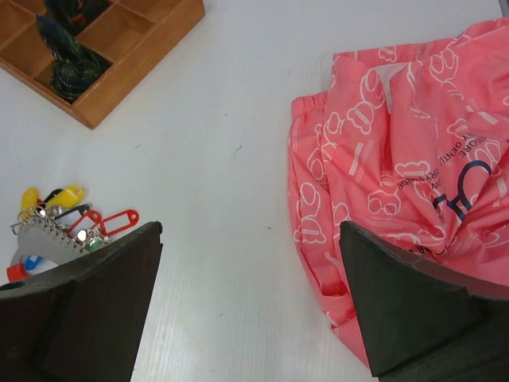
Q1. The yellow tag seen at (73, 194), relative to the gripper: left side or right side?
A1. left

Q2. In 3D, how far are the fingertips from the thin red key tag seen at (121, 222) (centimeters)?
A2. 28.1 cm

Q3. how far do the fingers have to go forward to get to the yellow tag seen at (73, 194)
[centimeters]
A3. 16.1 cm

